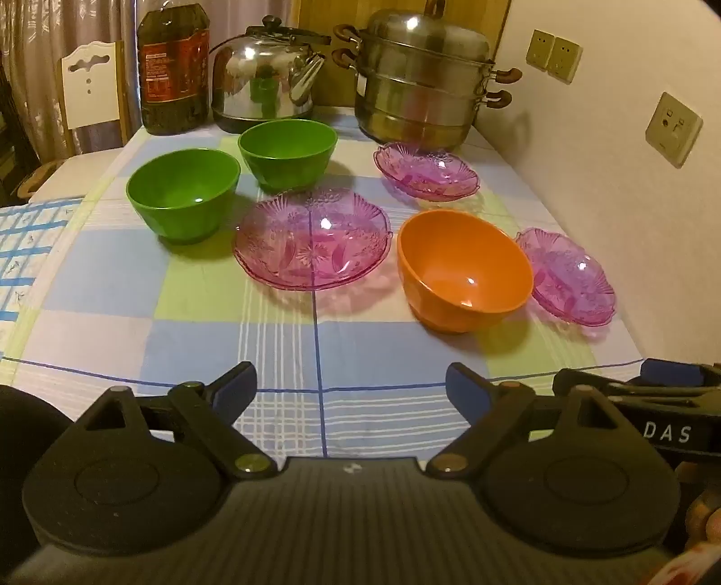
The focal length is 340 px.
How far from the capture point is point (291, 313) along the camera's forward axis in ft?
1.17

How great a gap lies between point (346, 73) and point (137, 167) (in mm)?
537

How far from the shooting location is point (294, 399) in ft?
0.95

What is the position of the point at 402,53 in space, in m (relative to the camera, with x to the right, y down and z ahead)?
(0.093, -0.418, 0.501)

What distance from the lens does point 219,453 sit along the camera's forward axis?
61 millimetres

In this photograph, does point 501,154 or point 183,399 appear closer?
point 183,399

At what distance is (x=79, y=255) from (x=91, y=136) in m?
1.73

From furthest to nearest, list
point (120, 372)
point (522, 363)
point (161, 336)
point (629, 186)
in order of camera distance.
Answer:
point (629, 186) > point (522, 363) > point (161, 336) > point (120, 372)

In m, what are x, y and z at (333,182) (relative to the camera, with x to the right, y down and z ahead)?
(-0.029, -0.165, 0.533)

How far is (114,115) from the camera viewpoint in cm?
110.6

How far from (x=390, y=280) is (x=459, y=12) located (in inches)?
29.30

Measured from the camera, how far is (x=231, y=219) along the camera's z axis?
444 millimetres

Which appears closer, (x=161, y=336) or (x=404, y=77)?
(x=161, y=336)

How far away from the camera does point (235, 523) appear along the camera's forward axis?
0.04 metres

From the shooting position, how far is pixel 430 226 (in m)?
0.38

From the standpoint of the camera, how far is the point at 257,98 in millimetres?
578

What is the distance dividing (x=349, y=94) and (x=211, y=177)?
51.4 cm

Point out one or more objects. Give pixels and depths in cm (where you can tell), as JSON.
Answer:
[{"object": "oil bottle", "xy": [174, 68], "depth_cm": 49.2}, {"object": "kettle", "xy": [268, 72], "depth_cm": 54.8}, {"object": "chair", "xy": [93, 86]}, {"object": "steel steamer pot", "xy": [424, 72], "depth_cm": 51.5}, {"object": "orange bowl", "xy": [464, 270], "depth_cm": 39.6}]
